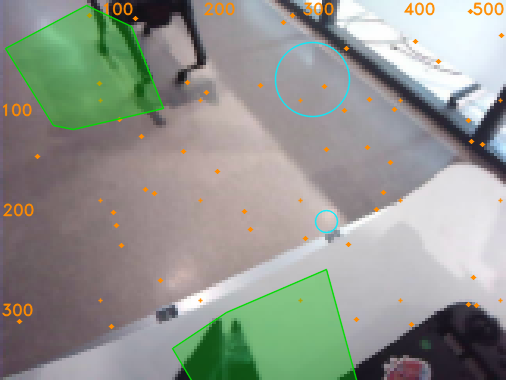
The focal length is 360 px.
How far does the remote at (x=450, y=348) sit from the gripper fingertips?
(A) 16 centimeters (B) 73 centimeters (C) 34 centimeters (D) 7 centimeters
(C) 34 centimeters

